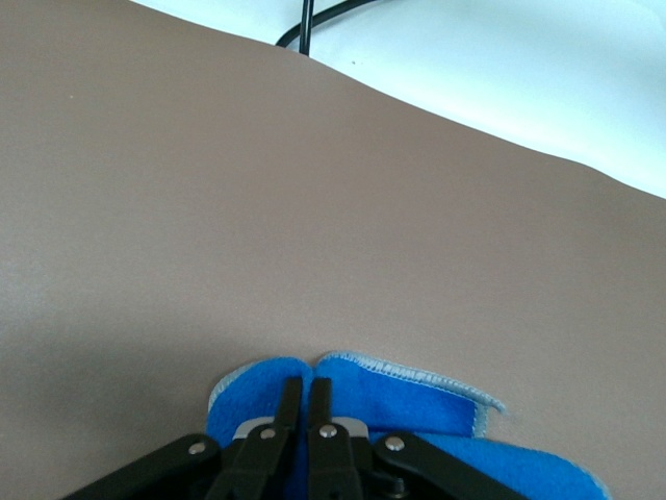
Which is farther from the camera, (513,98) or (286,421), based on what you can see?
(513,98)

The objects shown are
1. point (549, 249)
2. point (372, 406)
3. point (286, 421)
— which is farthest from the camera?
point (549, 249)

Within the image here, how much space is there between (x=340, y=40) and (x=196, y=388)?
22.5 cm

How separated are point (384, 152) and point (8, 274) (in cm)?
19.2

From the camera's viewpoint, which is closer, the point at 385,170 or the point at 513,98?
the point at 385,170

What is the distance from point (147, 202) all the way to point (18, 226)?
0.193ft

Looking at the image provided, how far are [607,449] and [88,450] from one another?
0.224 meters

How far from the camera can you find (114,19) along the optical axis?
0.237 meters

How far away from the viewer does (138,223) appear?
0.196m

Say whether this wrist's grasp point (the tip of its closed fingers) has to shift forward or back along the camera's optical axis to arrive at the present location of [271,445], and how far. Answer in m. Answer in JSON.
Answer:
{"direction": "back", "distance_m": 0.052}

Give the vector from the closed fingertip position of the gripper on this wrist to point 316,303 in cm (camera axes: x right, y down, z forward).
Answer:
(0.2, -3.5, 2.7)

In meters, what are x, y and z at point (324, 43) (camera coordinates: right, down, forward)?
(-0.007, -0.135, 0.259)

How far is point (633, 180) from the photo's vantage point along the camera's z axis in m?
0.250

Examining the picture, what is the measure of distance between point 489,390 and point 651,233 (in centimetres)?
13.5

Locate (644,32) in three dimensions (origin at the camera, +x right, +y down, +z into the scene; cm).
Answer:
(22.7, -16.1, 29.4)

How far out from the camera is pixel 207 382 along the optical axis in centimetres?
17.4

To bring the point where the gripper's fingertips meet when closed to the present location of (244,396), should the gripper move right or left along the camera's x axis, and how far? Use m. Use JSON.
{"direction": "left", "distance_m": 0.024}

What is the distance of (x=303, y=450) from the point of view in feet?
0.421

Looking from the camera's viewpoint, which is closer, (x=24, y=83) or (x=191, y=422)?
(x=191, y=422)

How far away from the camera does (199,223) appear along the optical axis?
199 mm

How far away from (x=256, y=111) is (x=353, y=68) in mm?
75

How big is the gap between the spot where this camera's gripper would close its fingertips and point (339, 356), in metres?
0.026

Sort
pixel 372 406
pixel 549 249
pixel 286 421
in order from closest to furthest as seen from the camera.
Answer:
pixel 286 421, pixel 372 406, pixel 549 249

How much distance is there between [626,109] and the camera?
0.882 feet

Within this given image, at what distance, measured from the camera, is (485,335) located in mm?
194

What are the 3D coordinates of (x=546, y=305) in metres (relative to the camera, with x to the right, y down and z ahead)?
(0.107, 0.027, 0.203)

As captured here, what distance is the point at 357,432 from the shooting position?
0.407 ft
